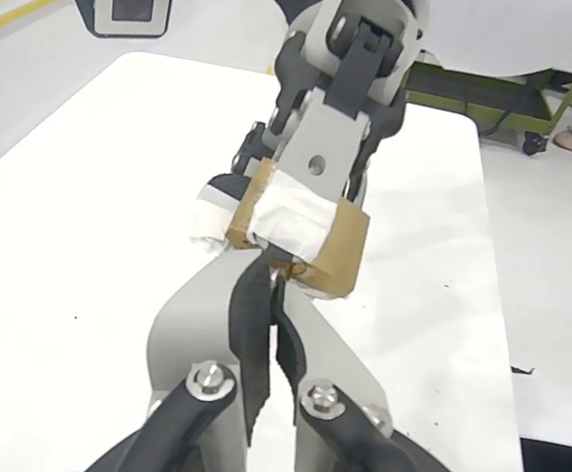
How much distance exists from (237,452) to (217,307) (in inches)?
1.24

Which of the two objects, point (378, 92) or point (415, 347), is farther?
point (415, 347)

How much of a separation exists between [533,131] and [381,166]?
1.559 metres

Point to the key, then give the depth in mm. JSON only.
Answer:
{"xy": [286, 264], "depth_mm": 126}

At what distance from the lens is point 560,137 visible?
2.030 m

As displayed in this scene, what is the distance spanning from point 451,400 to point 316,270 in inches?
10.92

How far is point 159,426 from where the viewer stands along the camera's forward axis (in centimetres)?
7.4

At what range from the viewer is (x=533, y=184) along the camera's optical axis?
175.8cm

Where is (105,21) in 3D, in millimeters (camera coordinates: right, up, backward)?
(-72, 86, -174)

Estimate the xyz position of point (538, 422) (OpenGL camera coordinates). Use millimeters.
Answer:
(378, -275, -589)

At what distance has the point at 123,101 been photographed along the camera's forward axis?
0.621m

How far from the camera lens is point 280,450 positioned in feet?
0.952

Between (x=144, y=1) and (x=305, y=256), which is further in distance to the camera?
(x=144, y=1)

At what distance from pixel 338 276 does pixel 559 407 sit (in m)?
0.675

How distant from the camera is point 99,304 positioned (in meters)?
0.369

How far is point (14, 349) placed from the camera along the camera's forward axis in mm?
325

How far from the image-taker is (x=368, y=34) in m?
0.136

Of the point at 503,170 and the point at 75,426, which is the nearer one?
the point at 75,426

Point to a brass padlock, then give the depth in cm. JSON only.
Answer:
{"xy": [338, 247], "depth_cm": 13.0}
